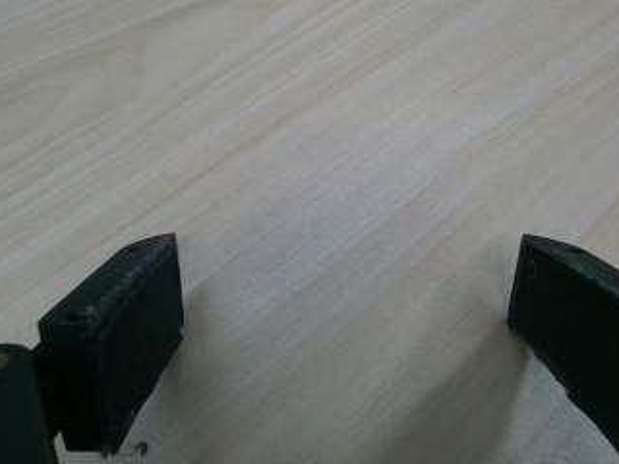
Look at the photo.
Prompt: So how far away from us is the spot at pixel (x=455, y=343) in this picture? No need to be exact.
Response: Roughly 103 millimetres

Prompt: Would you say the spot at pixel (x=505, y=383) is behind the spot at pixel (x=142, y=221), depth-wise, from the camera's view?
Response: No

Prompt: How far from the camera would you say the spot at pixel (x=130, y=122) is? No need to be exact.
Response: Roughly 134 millimetres

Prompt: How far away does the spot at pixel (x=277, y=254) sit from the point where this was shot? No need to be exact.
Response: Roughly 114 millimetres

